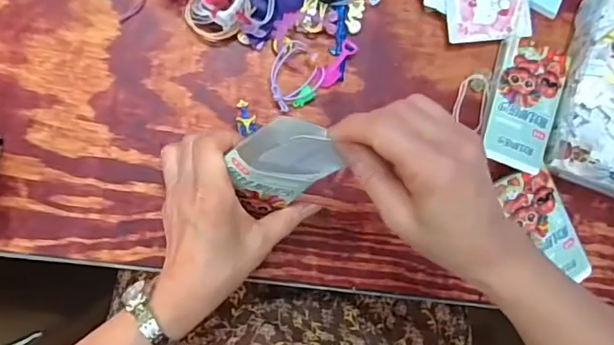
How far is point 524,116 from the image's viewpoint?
48.9 centimetres

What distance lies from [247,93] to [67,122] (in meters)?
0.154

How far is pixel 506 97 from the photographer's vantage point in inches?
19.12

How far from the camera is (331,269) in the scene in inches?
18.97

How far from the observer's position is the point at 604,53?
0.491 metres

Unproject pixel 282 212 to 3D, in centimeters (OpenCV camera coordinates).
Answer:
(-1.8, 3.0, 39.5)

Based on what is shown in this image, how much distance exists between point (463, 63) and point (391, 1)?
91mm

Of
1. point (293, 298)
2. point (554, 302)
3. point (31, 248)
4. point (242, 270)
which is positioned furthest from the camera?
point (293, 298)

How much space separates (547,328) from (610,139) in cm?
25.7

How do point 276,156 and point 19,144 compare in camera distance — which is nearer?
point 276,156

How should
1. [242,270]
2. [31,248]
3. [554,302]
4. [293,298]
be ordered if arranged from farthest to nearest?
1. [293,298]
2. [31,248]
3. [242,270]
4. [554,302]

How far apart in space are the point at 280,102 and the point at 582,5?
1.069 feet

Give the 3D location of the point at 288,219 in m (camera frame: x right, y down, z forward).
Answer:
(-0.014, 0.036, 0.396)

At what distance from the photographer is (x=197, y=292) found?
0.361 meters

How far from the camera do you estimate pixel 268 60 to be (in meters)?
0.480

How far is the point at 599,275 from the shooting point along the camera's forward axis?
0.523m

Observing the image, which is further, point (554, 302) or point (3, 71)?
point (3, 71)

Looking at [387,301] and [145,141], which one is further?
[387,301]

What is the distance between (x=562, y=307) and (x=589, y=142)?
229mm

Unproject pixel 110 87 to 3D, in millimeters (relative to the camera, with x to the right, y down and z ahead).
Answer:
(-169, -73, 462)

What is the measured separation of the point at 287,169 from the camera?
369 mm

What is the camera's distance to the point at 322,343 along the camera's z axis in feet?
1.501

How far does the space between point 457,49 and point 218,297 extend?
1.063ft
